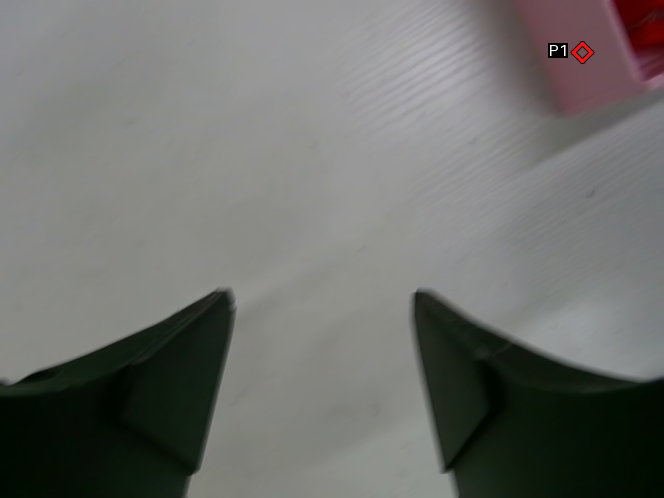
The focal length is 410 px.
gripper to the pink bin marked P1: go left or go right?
right
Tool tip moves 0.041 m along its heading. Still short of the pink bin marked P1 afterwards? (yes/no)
yes
